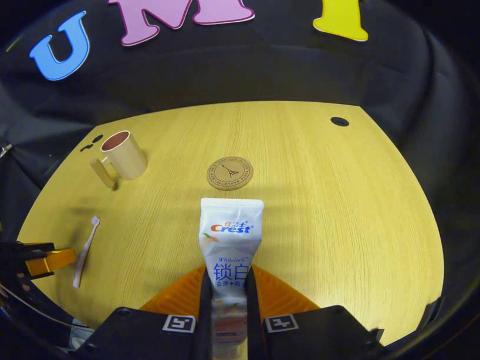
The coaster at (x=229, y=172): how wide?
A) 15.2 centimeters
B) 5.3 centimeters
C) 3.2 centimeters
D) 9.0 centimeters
D
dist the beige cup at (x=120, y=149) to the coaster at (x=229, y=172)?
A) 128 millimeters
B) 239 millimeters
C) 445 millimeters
B
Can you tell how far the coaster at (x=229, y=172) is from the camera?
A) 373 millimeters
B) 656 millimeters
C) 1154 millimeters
A
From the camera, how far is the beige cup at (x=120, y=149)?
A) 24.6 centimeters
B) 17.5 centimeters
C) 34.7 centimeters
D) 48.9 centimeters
C
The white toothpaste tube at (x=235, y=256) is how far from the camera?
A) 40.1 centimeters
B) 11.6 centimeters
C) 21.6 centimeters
B
